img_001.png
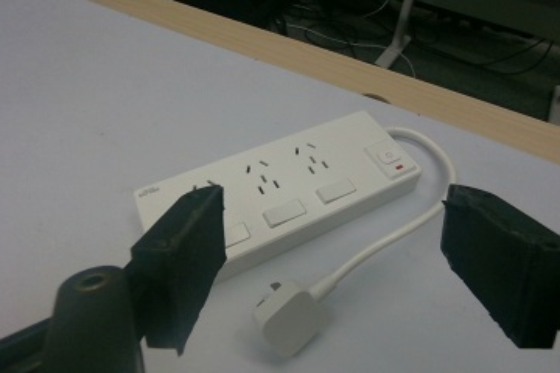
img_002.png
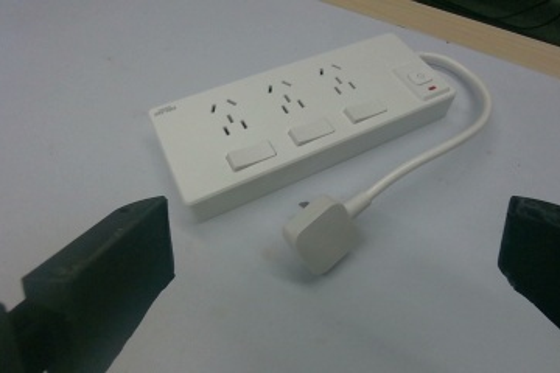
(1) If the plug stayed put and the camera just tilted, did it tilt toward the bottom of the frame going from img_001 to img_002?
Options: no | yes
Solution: yes
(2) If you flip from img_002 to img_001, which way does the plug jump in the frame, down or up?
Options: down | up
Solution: down
